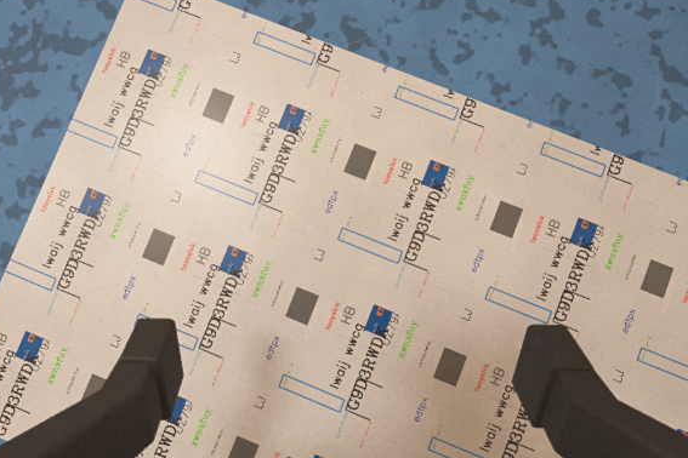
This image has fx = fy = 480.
the spot at pixel (x=496, y=447) left/right of gripper: right
L/R of the spot at pixel (x=450, y=375) w.r.t. gripper: right
the spot at pixel (x=286, y=234) lateral position vs fingertips (inches): 0.8 left
the sheet of paper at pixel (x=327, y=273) along-axis offset from fingertips (inches): 2.8
EE vertical move in image to aim at the spot at pixel (x=450, y=375): down
